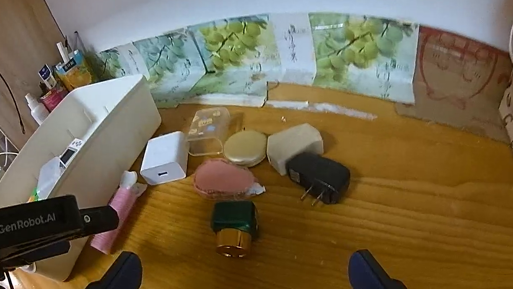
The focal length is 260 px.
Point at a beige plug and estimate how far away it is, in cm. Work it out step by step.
Position in the image: (295, 145)
Edges: (268, 160), (319, 132)
Span in the image = √((319 - 268)² + (160 - 132)²) = 58 px
Actual span ≈ 6.3 cm
Distance = focal length · actual span / span in the image = 260 · 6.3 / 58 = 28.2 cm
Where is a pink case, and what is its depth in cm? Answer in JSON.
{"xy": [224, 179], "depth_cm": 27.3}
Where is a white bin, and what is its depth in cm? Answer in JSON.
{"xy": [104, 130], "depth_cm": 28.6}
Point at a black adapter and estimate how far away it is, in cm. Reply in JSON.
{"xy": [320, 177], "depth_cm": 23.5}
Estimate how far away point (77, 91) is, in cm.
42.3
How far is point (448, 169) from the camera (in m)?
0.225
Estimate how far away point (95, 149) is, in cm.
27.9
